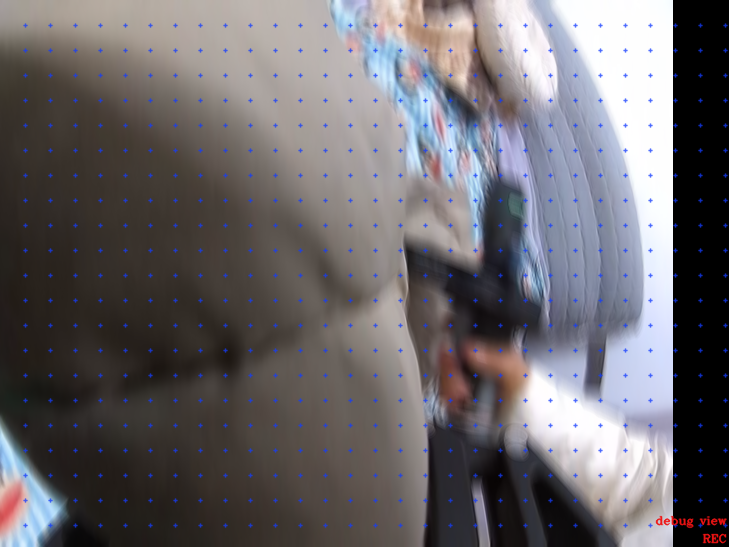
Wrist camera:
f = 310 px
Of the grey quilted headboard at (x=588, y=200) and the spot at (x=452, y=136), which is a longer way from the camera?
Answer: the grey quilted headboard at (x=588, y=200)
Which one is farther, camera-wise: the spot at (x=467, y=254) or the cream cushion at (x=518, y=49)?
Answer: the cream cushion at (x=518, y=49)
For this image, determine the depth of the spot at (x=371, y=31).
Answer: 43.1 cm
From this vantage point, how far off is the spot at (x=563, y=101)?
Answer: 78.8 cm
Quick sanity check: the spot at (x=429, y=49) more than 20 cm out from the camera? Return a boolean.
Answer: true
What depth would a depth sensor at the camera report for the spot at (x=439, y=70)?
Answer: 56.0 cm
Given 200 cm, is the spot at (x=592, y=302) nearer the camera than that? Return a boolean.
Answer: true
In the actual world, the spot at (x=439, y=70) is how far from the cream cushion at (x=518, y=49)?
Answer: 22.0 cm
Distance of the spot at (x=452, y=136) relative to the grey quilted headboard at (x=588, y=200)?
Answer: 68.2 cm
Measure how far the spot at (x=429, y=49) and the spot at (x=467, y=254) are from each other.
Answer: 51.8 cm
